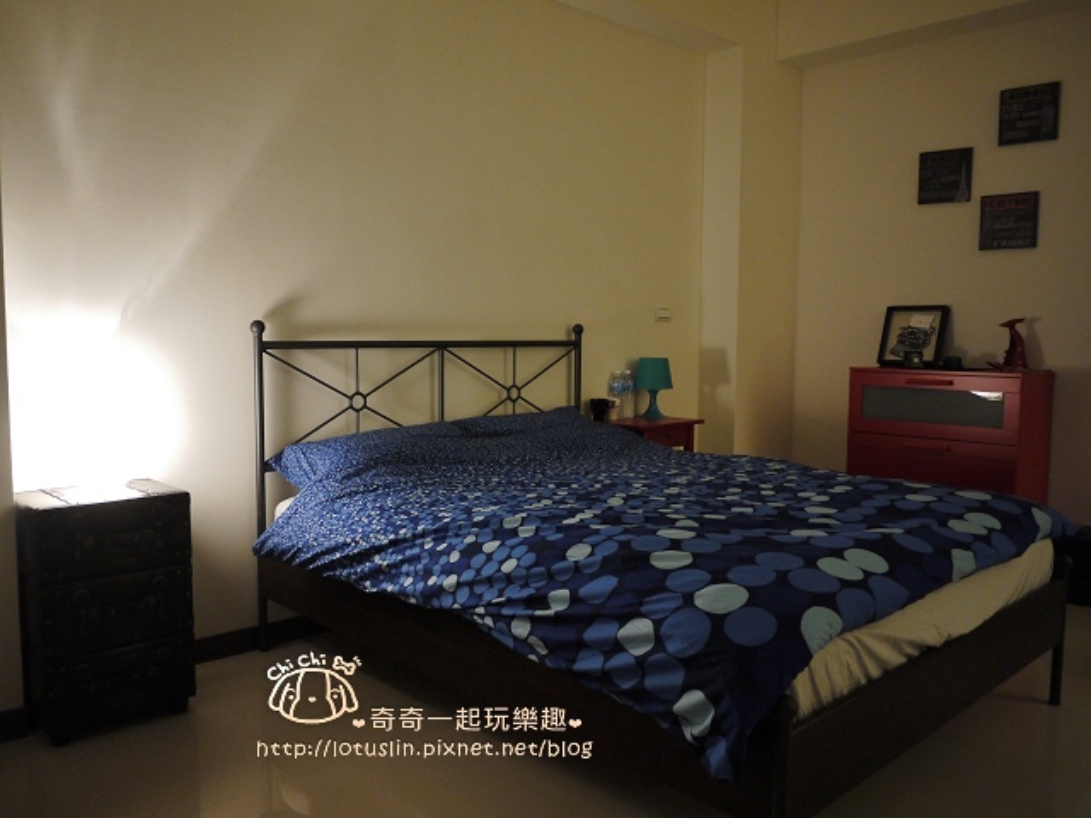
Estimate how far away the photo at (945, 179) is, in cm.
435.5
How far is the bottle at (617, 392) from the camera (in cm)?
422.5
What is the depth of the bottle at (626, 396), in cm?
428.5
